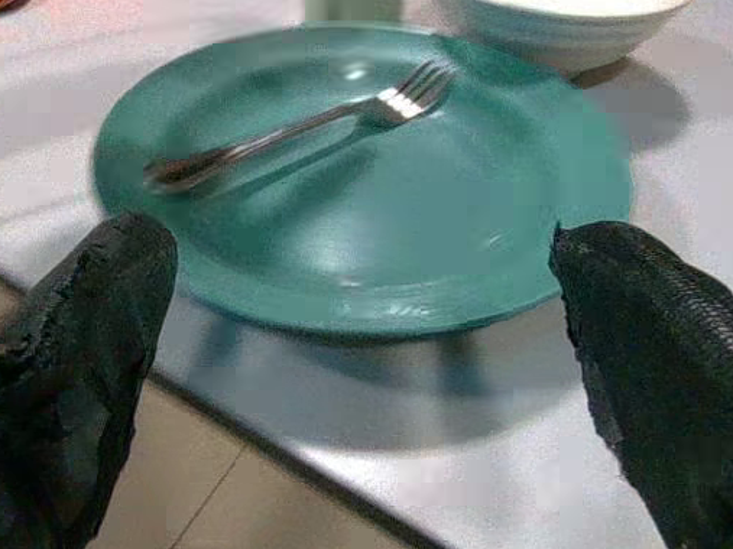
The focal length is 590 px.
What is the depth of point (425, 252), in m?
0.230
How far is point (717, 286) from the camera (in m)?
0.071
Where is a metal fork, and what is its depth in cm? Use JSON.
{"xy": [419, 93], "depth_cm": 31.7}
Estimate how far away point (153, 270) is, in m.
0.090
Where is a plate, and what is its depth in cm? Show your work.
Pixel: (362, 230)
Opposite edges: (96, 180), (629, 180)
Size in pixels = 629 − 96 = 533 px
True size ≈ 21.4 cm
Distance = focal length × true size ÷ size in pixels = 590 × 21.4 ÷ 533 = 23.7 cm
